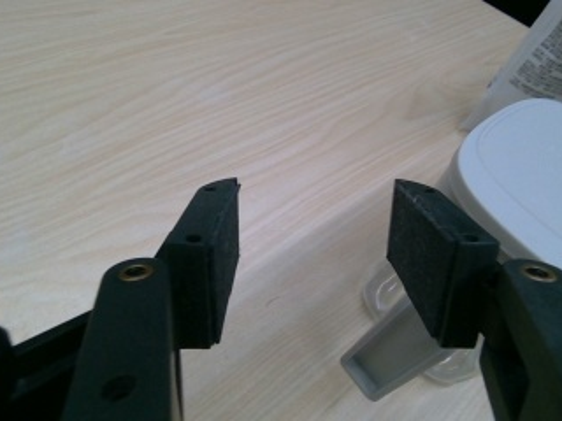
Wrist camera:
[INFO] the point at (394, 321) depth (from camera): 131 millimeters
[INFO] distance camera to the point at (450, 302): 80 millimeters
[INFO] viewer distance to the point at (7, 349): 62 millimeters
[INFO] the point at (529, 57) range from camera: 256 millimeters
[INFO] the point at (501, 181) depth (from camera): 117 millimeters
[INFO] straight-line distance the point at (60, 60) to the point at (7, 349): 296 millimeters
[INFO] estimated depth of the point at (60, 60): 294 millimeters
